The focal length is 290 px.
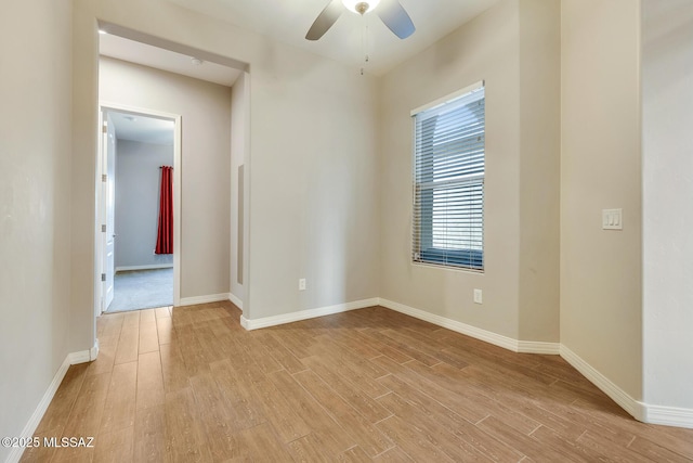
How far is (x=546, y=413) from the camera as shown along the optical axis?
158cm

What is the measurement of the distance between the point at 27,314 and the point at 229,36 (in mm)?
2577

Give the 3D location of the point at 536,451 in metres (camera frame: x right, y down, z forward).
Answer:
(0.86, 0.99, 1.31)

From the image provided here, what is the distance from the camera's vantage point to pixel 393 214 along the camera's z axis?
139 inches

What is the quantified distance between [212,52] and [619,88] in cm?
306

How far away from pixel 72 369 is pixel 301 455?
1.88 meters

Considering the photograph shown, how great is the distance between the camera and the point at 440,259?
3.03 meters

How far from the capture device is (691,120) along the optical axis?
4.91 ft

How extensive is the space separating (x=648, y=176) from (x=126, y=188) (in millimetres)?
8351

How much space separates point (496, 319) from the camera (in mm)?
2480

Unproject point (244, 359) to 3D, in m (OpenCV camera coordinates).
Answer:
(-0.78, 0.98, 2.21)

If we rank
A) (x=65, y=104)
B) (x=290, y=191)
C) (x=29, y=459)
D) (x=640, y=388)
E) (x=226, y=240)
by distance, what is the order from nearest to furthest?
(x=29, y=459)
(x=640, y=388)
(x=65, y=104)
(x=290, y=191)
(x=226, y=240)

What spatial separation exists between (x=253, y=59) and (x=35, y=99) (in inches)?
70.6

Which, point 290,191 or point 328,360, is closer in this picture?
point 328,360

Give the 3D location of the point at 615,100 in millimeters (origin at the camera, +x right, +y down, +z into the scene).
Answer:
(1623, -790, 1746)

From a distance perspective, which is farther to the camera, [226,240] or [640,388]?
[226,240]

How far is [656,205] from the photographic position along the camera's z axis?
5.03 ft

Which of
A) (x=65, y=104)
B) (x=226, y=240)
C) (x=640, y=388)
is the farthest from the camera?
(x=226, y=240)

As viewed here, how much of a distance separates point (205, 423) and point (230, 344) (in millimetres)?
1033

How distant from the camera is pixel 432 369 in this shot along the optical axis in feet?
6.79

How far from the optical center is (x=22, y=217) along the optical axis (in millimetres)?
1357

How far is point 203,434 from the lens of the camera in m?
1.42

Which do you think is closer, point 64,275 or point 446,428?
point 446,428
